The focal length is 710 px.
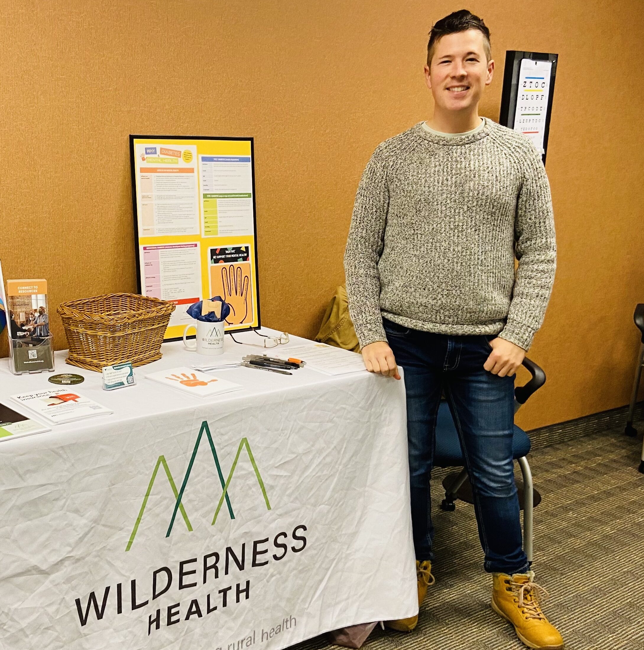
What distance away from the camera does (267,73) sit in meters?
2.15

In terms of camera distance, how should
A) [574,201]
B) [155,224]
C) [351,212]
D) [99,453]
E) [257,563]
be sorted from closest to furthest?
[99,453], [257,563], [155,224], [351,212], [574,201]

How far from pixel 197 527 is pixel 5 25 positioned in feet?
4.12

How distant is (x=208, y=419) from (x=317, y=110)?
1217 mm

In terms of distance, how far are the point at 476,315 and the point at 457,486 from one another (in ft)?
3.02

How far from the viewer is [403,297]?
5.75 feet

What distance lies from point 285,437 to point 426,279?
1.67 feet

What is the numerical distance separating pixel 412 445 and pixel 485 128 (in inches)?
32.2

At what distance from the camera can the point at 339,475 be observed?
169 cm

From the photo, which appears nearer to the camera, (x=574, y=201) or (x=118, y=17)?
(x=118, y=17)

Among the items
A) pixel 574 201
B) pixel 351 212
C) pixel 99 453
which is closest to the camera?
pixel 99 453

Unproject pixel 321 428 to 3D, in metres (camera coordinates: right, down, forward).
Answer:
(0.00, 0.24, 1.65)

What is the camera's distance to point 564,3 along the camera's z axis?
9.39ft

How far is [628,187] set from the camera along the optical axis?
10.9 feet

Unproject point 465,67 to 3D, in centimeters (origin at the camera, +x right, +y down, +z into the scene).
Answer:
(32, -58, 162)

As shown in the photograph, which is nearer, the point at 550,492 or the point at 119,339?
the point at 119,339

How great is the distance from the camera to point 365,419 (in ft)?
5.63

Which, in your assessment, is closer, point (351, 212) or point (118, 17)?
point (118, 17)

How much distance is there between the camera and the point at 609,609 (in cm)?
201

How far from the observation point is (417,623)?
191 cm

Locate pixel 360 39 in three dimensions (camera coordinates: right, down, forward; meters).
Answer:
(0.12, -0.93, 2.32)

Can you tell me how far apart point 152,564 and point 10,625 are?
10.8 inches

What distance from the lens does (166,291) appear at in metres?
1.99
